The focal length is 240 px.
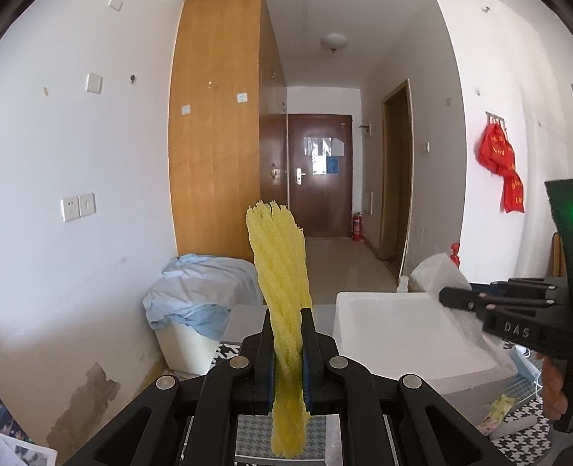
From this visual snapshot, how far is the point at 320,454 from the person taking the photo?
197 mm

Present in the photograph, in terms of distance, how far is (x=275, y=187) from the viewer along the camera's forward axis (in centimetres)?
218.8

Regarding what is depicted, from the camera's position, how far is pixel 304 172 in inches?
148.11

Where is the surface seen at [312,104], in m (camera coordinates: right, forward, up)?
(0.416, 3.487, 2.096)

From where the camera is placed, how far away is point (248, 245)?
57.26 inches

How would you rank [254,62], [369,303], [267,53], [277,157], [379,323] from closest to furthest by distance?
1. [379,323]
2. [369,303]
3. [254,62]
4. [267,53]
5. [277,157]

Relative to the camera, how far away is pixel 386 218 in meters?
2.748

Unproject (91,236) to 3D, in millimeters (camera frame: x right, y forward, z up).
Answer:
(-787, 733, 6)

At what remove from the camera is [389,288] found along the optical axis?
215.8 cm

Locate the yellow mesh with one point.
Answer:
(282, 290)

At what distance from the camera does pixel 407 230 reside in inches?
81.39

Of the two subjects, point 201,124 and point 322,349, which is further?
point 201,124

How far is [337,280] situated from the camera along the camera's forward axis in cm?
239.1

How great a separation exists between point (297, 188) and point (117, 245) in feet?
10.399

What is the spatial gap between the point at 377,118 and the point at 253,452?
10.976 feet

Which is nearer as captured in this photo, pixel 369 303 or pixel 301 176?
pixel 369 303

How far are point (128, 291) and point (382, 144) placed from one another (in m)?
2.945

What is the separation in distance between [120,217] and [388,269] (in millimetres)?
2628
